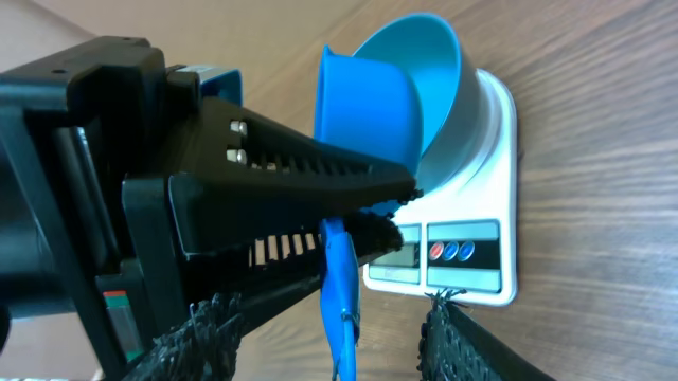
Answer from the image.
1. What is the depth value of the point at [164, 327]? Use inches. Number only.
3.5
2. At what distance from the camera does the point at [183, 52] appear? Use inches. Number only.
31.0
3. Figure out the depth difference between the point at [272, 26] and the closer point at [298, 356]
Use inches. Number only.
10.3
4. Determine whether the point at [174, 26] is positioned farther from the camera than the point at [570, 330].
Yes
5. Say the depth of the point at [246, 324]. Use inches. Number only.
4.0
6. Distance of the point at [246, 324] relative to the point at [183, 52]? Use inches. Number only.
33.0
7. what's the real distance the point at [272, 26] to the point at [298, 356]
Use inches. Number only.
23.5
